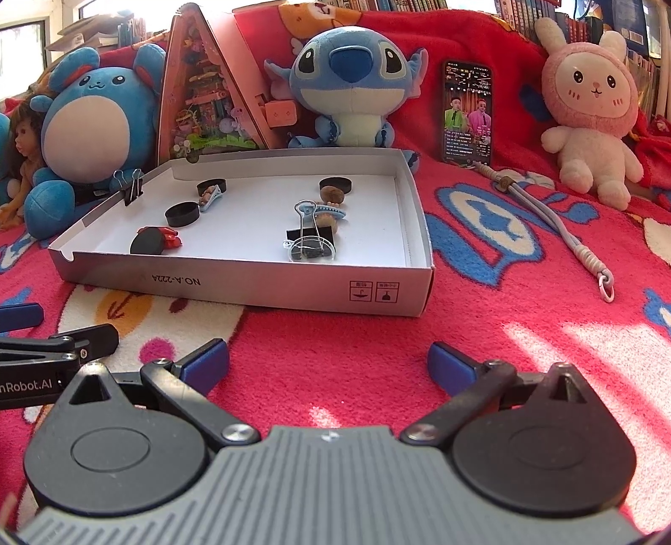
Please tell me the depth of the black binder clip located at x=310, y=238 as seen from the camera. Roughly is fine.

8 inches.

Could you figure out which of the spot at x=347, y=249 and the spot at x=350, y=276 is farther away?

The spot at x=347, y=249.

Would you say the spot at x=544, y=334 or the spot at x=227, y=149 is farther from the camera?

The spot at x=227, y=149.

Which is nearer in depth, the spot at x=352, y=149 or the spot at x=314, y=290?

The spot at x=314, y=290.

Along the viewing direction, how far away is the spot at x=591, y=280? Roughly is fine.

8 inches.

